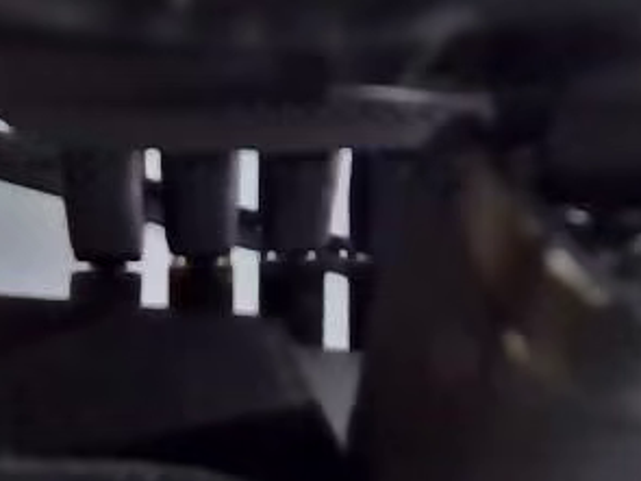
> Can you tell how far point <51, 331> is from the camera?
8.6 centimeters
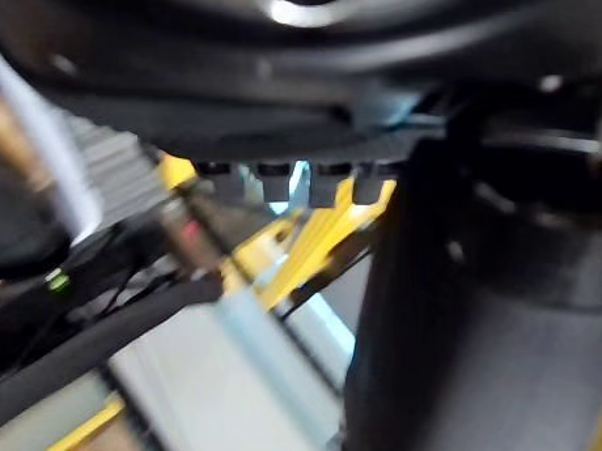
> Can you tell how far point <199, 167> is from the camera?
9.6 centimeters
